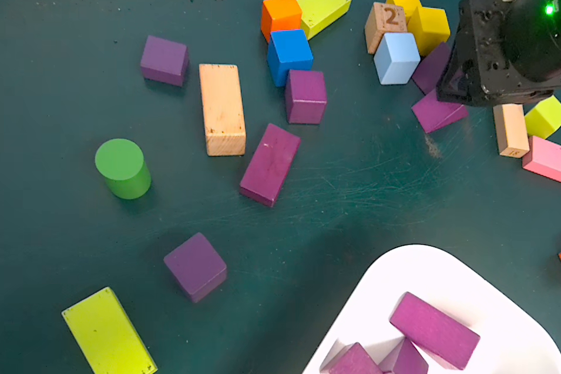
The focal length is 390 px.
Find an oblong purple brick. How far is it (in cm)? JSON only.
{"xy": [419, 320], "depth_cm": 29.7}
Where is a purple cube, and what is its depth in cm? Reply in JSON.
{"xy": [195, 264], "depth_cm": 25.6}
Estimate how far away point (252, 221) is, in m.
0.304
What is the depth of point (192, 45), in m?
0.333
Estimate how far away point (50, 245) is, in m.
0.263
